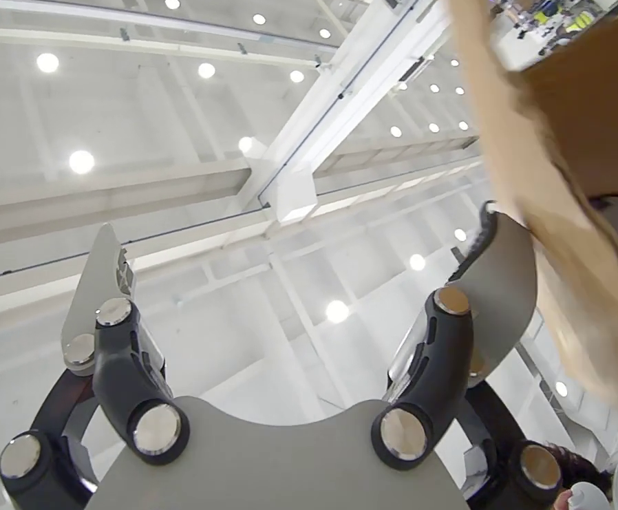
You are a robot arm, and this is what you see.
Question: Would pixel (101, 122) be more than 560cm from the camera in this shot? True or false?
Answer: False.

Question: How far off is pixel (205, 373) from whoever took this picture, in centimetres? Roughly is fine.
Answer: 364cm.

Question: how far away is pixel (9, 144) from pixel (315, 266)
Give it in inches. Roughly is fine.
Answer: 144in.

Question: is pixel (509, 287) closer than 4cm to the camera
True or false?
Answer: False.

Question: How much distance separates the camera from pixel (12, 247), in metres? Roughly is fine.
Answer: 3.01m.

